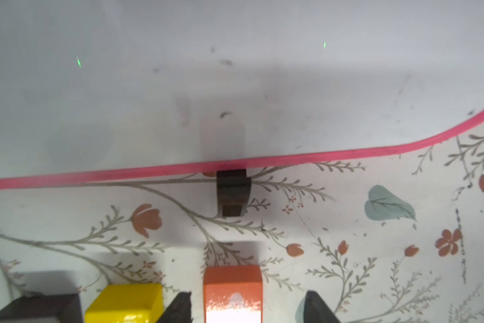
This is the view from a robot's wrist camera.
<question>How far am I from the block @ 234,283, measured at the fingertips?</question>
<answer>1.3 centimetres</answer>
